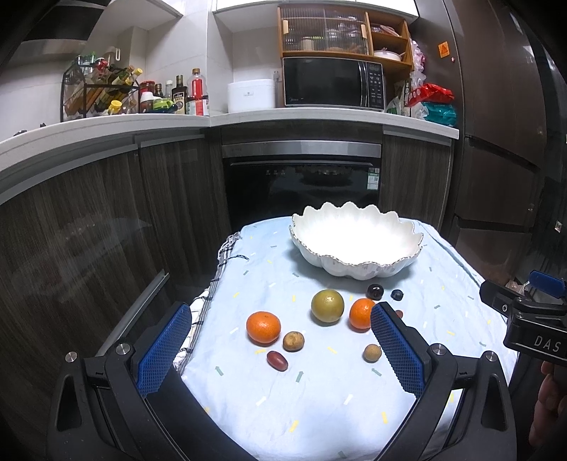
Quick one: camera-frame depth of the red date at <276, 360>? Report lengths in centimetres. 22.6 centimetres.
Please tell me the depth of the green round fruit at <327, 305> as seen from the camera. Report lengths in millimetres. Estimated at 274 millimetres.
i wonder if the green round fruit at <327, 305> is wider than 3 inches No
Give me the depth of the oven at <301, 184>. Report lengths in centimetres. Roughly 75.9 centimetres from the viewpoint.
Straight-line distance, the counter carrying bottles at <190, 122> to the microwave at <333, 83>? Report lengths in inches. It's about 23.5 inches.
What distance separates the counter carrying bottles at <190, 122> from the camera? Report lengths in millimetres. Close to 529 millimetres.
